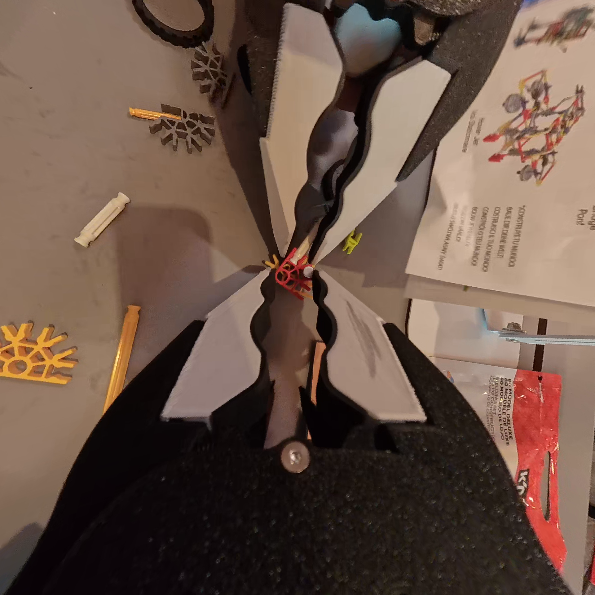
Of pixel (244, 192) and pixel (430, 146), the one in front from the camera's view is pixel (430, 146).
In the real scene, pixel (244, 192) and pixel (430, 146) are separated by 10.7 cm, point to point.
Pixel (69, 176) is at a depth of 12.6 cm.
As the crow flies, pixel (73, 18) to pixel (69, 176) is 8.3 cm.
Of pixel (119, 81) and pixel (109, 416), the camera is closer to pixel (109, 416).
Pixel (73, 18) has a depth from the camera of 12.9 cm.
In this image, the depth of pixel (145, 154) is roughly 14.0 cm.
